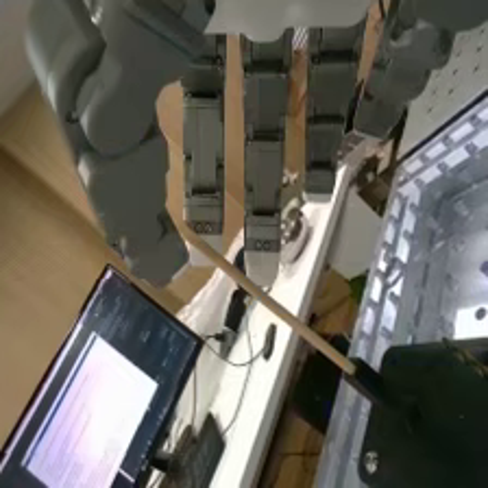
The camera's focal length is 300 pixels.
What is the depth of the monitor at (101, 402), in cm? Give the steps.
True size: about 32.2 cm
Opposite edges: (48, 372), (162, 437)
Size in pixels = sqrt((162 - 48)^2 + (437 - 372)^2) = 131 px
Depth = focal length * true size / size in pixels = 300 * 32.2 / 131 = 73.7 cm
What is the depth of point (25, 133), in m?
2.393
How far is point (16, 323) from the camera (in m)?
2.231
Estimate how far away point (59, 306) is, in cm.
232.1
